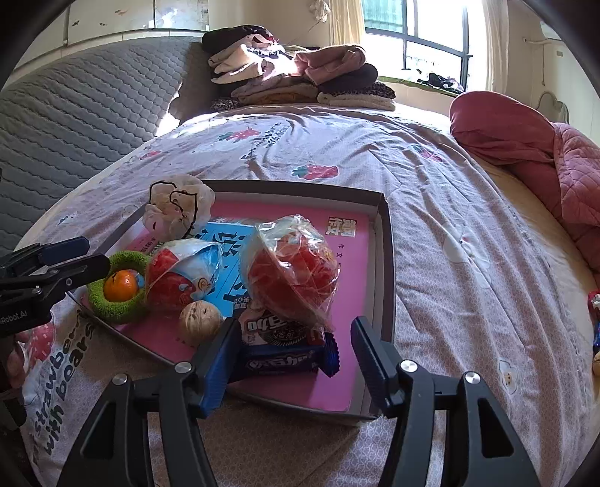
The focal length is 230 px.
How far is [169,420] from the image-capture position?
4.8 cm

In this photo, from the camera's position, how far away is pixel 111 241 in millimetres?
215

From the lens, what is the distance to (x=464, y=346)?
0.133 metres

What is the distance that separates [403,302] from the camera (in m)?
0.174

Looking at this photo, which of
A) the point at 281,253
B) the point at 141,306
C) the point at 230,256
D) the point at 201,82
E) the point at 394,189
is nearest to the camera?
the point at 281,253

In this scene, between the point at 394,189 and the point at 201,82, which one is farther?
the point at 201,82

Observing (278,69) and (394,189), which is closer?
(394,189)

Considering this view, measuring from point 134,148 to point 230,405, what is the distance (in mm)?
995

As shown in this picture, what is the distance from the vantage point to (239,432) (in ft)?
0.351

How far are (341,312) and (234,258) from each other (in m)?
0.110

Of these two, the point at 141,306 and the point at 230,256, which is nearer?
the point at 141,306

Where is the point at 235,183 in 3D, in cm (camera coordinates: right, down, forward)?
(-8.1, -10.4, 28.3)

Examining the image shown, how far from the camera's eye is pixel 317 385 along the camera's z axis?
126 mm

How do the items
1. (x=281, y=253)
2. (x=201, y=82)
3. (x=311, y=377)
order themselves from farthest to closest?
(x=201, y=82)
(x=311, y=377)
(x=281, y=253)

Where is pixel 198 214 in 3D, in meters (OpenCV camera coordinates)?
(-0.104, -0.050, 0.222)

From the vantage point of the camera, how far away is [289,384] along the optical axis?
12.8 cm

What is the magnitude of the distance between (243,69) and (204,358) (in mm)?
1314

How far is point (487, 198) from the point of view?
277 millimetres

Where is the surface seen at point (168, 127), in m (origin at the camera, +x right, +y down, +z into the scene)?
(-0.603, -0.630, 0.815)

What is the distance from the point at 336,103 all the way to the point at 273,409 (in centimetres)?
114.2

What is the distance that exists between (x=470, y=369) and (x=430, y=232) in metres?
0.165

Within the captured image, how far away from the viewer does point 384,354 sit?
83 millimetres

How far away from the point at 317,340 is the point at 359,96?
3.736ft
